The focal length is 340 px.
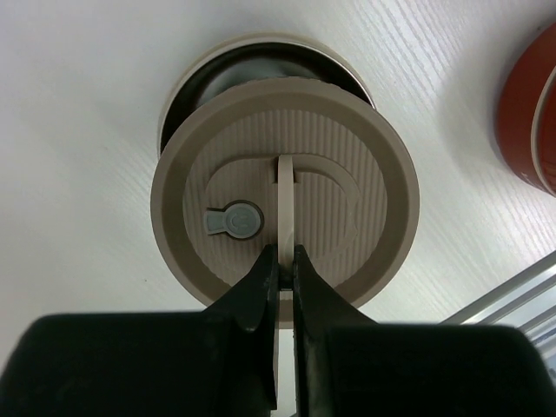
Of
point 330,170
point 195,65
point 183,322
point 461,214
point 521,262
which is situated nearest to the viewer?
point 183,322

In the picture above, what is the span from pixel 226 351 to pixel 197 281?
0.123 m

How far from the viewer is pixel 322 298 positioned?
0.286 feet

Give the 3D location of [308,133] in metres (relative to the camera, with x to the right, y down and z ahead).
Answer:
(0.010, -0.030, 0.135)

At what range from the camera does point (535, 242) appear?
258 millimetres

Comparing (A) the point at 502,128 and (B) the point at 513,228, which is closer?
(A) the point at 502,128

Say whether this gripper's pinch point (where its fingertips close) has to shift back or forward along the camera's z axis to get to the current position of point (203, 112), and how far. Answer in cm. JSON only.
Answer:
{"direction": "back", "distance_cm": 2.1}

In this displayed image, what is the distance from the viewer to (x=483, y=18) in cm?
19.4

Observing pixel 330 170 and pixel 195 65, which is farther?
pixel 195 65

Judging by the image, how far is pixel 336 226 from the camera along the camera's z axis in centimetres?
14.5

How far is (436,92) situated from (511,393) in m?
0.213

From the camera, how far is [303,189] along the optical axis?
0.454ft

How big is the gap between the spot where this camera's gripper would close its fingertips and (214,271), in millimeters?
34

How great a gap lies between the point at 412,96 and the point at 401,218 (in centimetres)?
10.1

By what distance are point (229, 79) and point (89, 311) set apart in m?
0.200

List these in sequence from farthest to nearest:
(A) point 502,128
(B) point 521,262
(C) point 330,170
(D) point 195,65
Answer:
(B) point 521,262 > (A) point 502,128 > (D) point 195,65 > (C) point 330,170

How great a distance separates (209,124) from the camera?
0.131 meters

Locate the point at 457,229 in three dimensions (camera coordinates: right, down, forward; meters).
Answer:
(0.129, 0.015, 0.248)

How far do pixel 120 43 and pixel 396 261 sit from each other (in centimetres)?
18.4

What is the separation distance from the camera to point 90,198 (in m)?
0.218

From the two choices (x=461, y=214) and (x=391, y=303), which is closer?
(x=461, y=214)

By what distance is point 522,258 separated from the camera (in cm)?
26.3

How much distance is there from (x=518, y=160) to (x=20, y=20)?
29.2 cm

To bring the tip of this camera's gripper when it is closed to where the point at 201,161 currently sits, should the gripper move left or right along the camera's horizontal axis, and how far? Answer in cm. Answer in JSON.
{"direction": "left", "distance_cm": 3.4}

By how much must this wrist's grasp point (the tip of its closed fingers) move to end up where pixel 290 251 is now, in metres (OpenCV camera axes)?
(0.002, -0.004, -0.027)

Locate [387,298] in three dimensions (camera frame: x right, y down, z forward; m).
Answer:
(0.083, 0.071, 0.268)

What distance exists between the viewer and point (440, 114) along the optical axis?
0.214m
